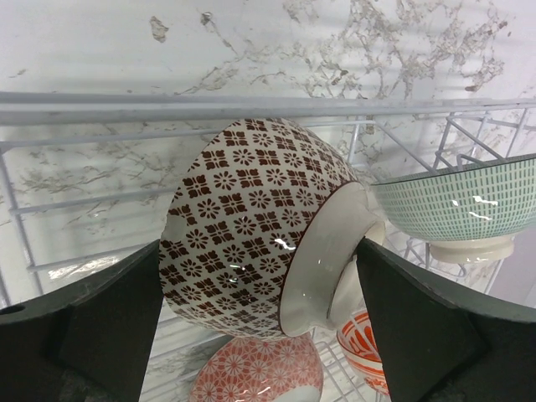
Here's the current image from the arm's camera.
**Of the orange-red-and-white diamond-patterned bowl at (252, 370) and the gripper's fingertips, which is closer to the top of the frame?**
The gripper's fingertips.

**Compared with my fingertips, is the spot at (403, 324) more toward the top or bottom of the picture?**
Bottom.

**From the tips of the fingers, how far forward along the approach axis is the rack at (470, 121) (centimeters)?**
19.8 centimetres.

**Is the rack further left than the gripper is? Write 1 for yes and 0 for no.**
0

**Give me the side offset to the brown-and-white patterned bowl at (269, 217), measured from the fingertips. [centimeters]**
Right by 0.3 centimetres.

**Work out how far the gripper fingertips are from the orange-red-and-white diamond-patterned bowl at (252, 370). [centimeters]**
12.4 centimetres.

